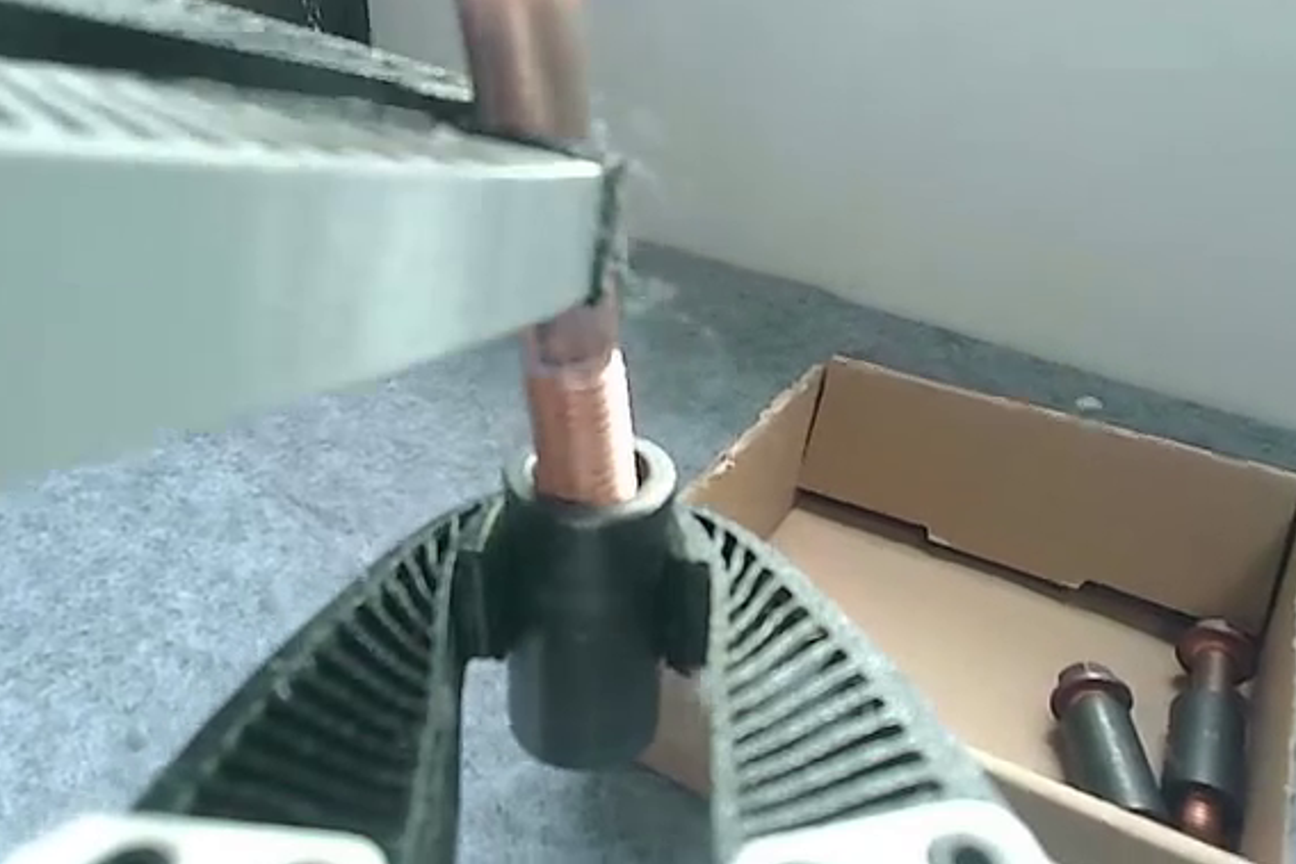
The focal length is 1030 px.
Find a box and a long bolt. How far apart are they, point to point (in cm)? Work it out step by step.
Box: pixel (1009, 541), depth ≈ 33.7 cm
Long bolt: pixel (1203, 739), depth ≈ 25.9 cm
Difference across the image ≈ 4.0 cm
Depth difference = 33.7 - 25.9 = 7.8 cm
Total distance = sqrt(difference across the image^2 + depth difference^2) = sqrt(4.0^2 + 7.8^2) = 8.8 cm
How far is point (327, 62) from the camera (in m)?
0.099
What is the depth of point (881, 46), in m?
0.498
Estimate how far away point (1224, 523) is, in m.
0.307
